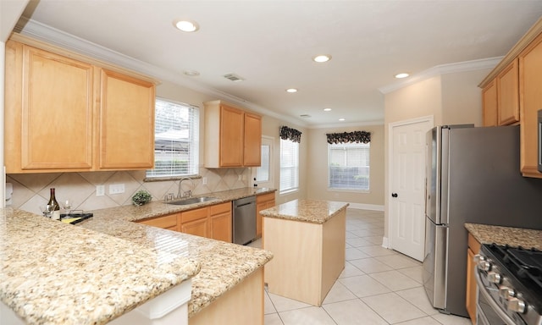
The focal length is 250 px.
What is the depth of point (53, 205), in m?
2.084
